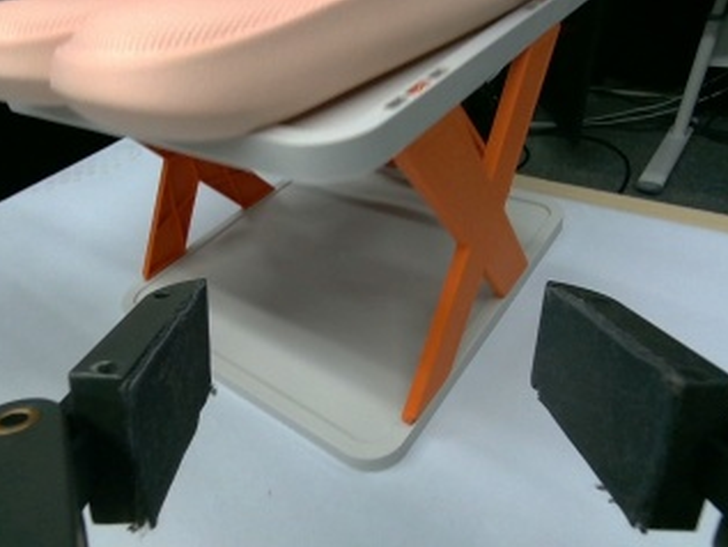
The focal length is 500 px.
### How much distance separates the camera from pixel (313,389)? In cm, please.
28.1 cm

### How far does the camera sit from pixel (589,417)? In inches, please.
3.4 in

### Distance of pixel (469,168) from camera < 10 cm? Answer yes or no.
no

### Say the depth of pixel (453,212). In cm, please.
21.4 cm

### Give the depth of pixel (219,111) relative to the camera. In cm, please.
13.9 cm

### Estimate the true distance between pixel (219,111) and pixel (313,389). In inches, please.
7.2 in

